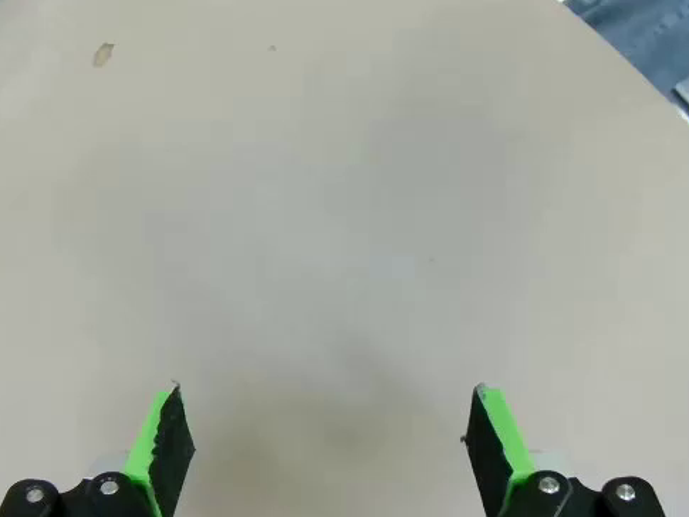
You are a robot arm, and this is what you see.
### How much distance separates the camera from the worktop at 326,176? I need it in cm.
26.9 centimeters.

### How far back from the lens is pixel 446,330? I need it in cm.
26.9 centimeters.

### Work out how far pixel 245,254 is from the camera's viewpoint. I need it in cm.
25.6 centimeters.

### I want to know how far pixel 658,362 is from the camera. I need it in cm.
29.3 centimeters.

